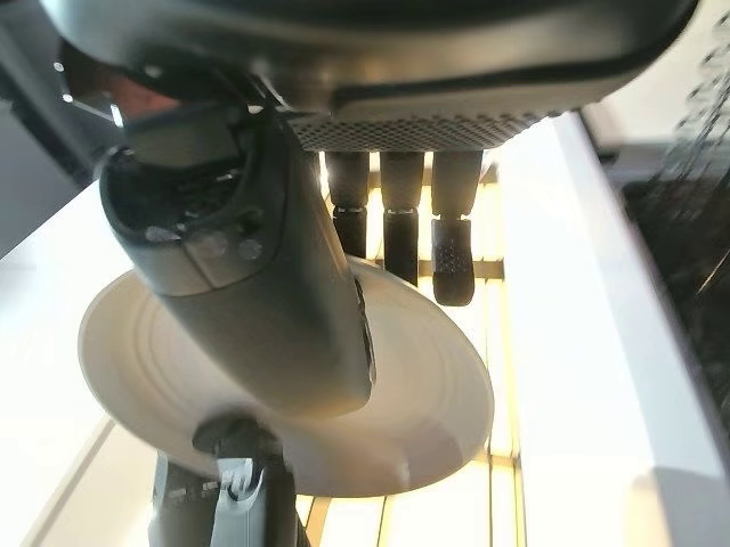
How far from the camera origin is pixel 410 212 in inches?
5.75

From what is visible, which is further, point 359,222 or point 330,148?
point 359,222

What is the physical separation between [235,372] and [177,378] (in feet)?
0.341

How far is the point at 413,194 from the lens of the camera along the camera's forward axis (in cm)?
13.8

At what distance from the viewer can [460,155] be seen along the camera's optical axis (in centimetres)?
12.1

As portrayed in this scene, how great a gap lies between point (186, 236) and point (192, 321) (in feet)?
0.066

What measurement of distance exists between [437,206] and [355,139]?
70mm

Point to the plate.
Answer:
(439, 394)

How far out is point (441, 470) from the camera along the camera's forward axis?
7.11 inches

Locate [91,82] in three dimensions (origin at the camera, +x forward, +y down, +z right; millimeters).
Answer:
(46, -27, -36)

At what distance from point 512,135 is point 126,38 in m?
0.067

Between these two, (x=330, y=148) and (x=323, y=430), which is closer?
(x=330, y=148)

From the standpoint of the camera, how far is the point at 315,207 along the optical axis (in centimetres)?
6.3

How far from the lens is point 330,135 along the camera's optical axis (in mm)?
71

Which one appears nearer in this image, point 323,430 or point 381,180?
point 381,180

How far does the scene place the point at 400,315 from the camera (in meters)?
0.136

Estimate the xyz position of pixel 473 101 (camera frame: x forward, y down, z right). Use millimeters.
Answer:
(54, -29, 17)

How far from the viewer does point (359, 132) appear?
0.071m
